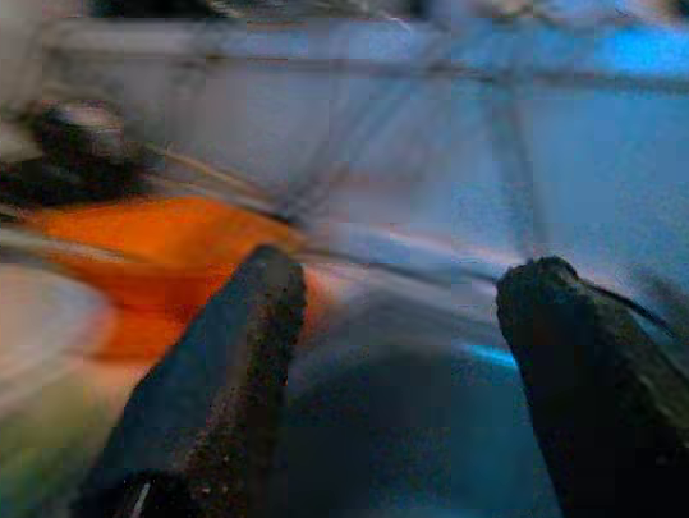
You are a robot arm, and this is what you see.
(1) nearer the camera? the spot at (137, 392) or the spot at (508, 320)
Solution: the spot at (137, 392)
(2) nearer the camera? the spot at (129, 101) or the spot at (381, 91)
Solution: the spot at (381, 91)
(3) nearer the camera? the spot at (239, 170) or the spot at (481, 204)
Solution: the spot at (481, 204)
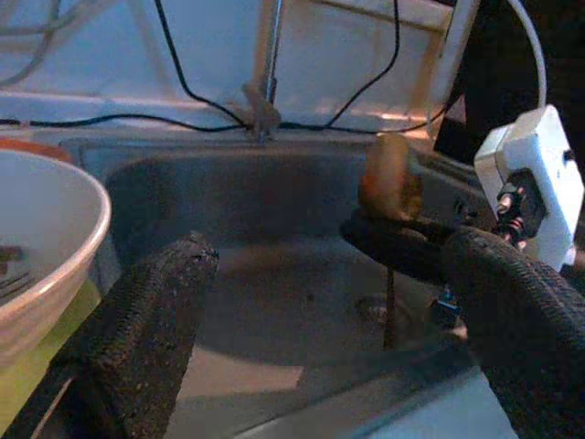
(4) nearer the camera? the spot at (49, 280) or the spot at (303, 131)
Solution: the spot at (49, 280)
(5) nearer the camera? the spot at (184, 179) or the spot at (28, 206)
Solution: the spot at (28, 206)
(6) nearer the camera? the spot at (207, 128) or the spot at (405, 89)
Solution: the spot at (207, 128)
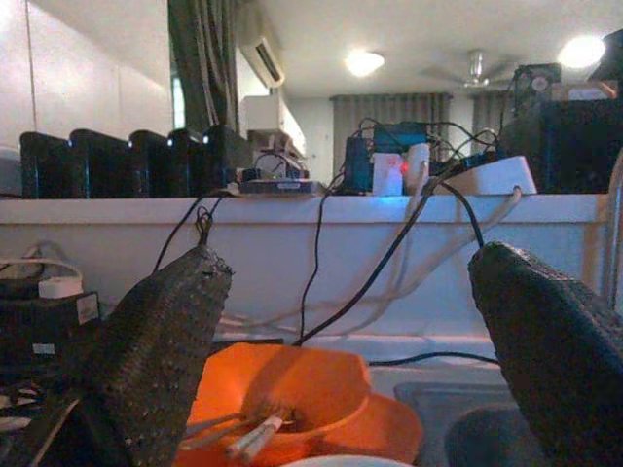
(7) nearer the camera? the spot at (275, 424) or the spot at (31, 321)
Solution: the spot at (275, 424)
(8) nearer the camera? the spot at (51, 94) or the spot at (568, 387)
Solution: the spot at (568, 387)
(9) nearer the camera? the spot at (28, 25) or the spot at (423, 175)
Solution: the spot at (423, 175)
